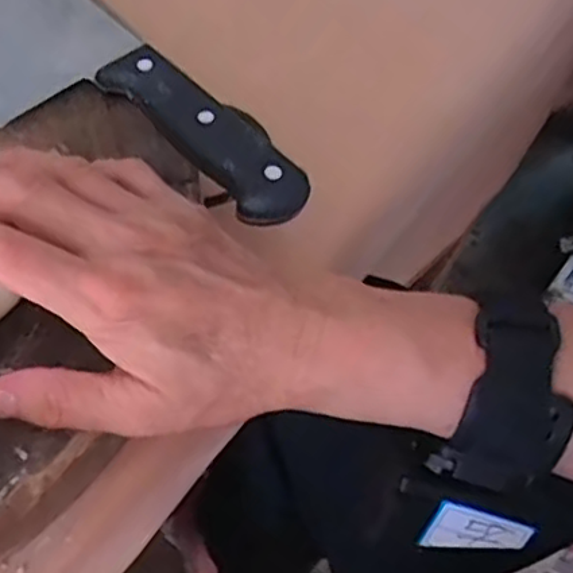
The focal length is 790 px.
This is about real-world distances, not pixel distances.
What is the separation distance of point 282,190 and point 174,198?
4.3 centimetres

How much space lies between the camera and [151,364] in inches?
10.20

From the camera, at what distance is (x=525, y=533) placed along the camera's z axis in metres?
0.309

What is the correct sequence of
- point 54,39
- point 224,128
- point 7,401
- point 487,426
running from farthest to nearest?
point 54,39
point 224,128
point 487,426
point 7,401

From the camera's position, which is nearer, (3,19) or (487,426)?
(487,426)

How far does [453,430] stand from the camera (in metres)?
0.285

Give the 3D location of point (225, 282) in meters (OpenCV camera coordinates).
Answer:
(-0.021, -0.001, 0.274)

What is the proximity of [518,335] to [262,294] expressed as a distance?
0.089 m

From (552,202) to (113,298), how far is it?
975 millimetres

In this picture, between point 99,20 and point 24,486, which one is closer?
point 24,486

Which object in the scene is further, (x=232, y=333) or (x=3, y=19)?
(x=3, y=19)

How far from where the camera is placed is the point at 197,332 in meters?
0.266

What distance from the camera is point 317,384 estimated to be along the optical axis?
27.4 cm

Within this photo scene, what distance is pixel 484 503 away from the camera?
1.002 ft

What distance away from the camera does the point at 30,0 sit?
14.71 inches

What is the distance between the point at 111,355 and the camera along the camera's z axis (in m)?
0.263

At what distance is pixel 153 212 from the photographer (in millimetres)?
287

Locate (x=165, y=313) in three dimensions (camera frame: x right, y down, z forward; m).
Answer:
(-0.041, 0.009, 0.260)

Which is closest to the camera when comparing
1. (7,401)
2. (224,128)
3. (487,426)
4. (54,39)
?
(7,401)

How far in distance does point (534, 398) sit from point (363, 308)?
6.5 cm

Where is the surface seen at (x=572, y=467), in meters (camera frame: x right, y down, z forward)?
(0.103, 0.066, 0.293)

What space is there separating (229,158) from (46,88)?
9.4cm

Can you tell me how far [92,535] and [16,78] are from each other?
202mm
